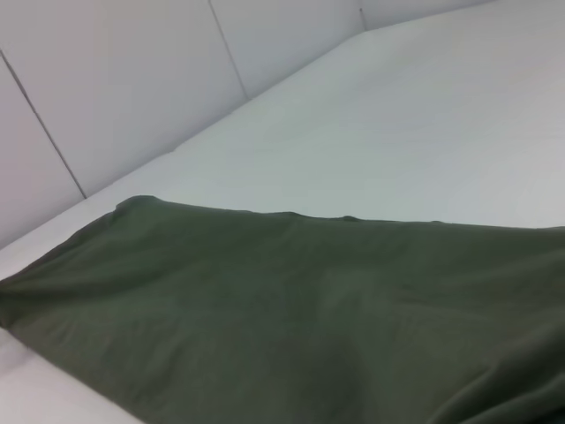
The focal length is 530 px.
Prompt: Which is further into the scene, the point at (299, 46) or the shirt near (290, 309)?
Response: point at (299, 46)

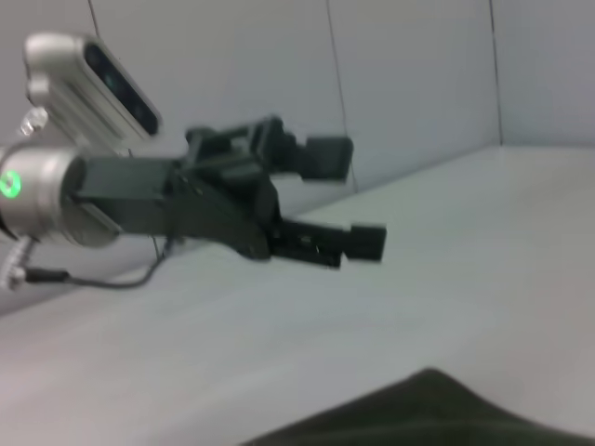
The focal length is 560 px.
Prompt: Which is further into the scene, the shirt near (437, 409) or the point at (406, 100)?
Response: point at (406, 100)

